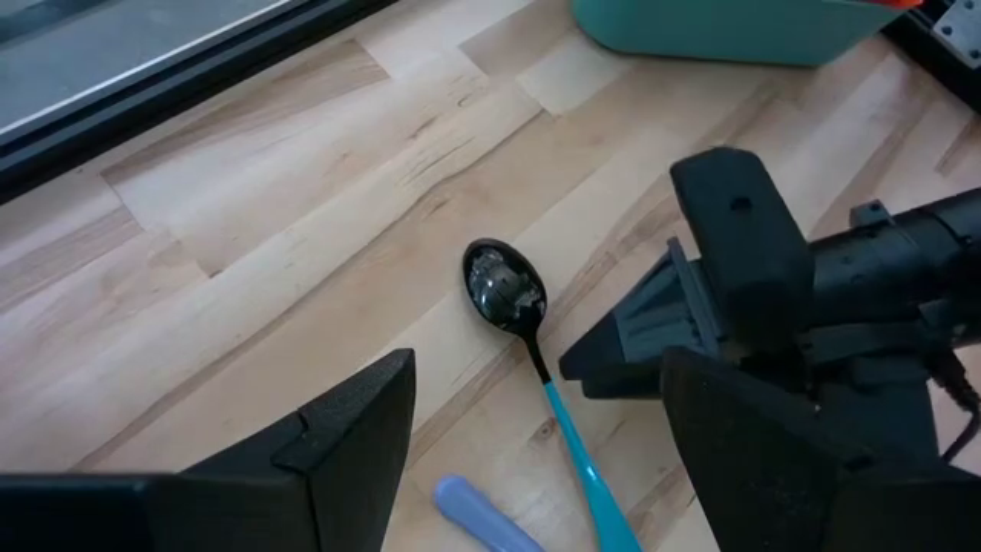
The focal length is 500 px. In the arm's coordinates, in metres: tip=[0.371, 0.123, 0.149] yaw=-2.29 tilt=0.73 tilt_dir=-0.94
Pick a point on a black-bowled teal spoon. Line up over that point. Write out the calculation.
Black-bowled teal spoon: pixel (506, 289)
Spot straight below the gripper: (455, 426)
Error right in the image: about 0.025 m
Error up in the image: about 0.073 m
Image right, in the arm's axes = (cos(yaw), sin(yaw)) = (cos(-2.29), sin(-2.29)) = (-0.659, -0.752)
Image up, in the arm's axes = (-sin(yaw), cos(yaw)) = (0.752, -0.659)
Move = error right * image right + error up * image up = 0.025 * (-0.659, -0.752) + 0.073 * (0.752, -0.659) = (0.038, -0.067) m
Goal = tip + move = (0.371, 0.123) + (0.038, -0.067) = (0.409, 0.056) m
Length of the move = sqrt(0.038^2 + (-0.067)^2) = 0.077 m
Lined up before the move (within 0.02 m)? 0.077 >= 0.02, so no
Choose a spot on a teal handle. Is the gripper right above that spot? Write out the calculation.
Teal handle: pixel (601, 497)
Spot straight below the gripper: (455, 426)
Error right in the image: about 0.077 m
Error up in the image: about -0.035 m
Image right, in the arm's axes = (cos(yaw), sin(yaw)) = (cos(-2.29), sin(-2.29)) = (-0.659, -0.752)
Image up, in the arm's axes = (-sin(yaw), cos(yaw)) = (0.752, -0.659)
Move = error right * image right + error up * image up = 0.077 * (-0.659, -0.752) + (-0.035) * (0.752, -0.659) = (-0.077, -0.035) m
Goal = tip + move = (0.371, 0.123) + (-0.077, -0.035) = (0.294, 0.088) m
Length of the move = sqrt((-0.077)^2 + (-0.035)^2) = 0.085 m
Lined up (within 0.02 m)? 0.085 >= 0.02, so no
